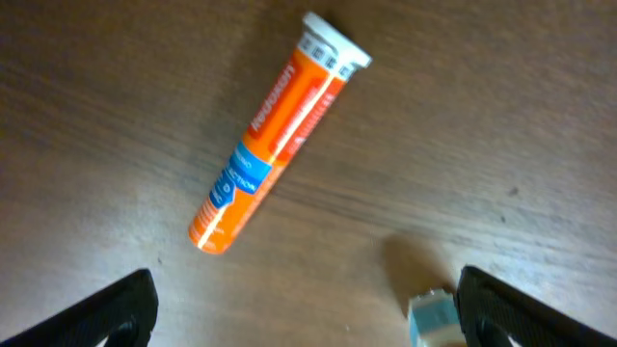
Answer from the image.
Which direction and how far sideways to align the fingertips with the orange tube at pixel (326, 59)?
Right: 0.8 cm
how far till the fingertips are even with the orange tube
A: 22.7 cm
B: 7.0 cm
C: 15.3 cm
D: 10.4 cm
B
I'm the arm. In my wrist camera, how far is the orange tube above or below where I'm pointing?
A: down: 5.8 cm
B: up: 5.8 cm
B
